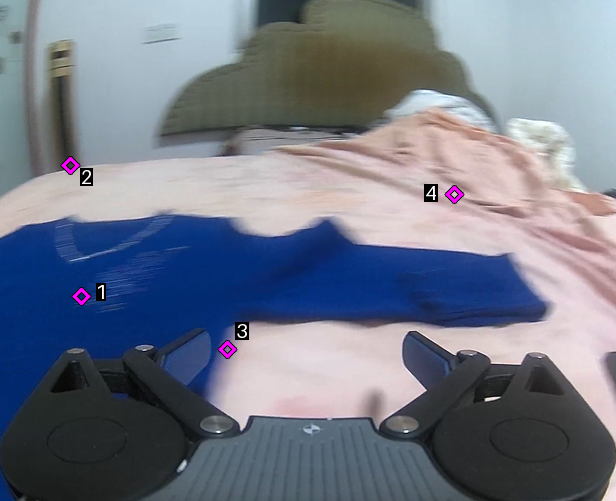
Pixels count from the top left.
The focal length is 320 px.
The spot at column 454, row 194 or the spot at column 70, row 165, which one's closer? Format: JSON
{"answer": "spot at column 454, row 194"}
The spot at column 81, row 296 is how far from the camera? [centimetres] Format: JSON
{"answer_cm": 23.5}
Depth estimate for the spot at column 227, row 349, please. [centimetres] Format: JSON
{"answer_cm": 21.0}
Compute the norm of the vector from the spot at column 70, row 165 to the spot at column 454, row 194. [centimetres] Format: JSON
{"answer_cm": 145.8}
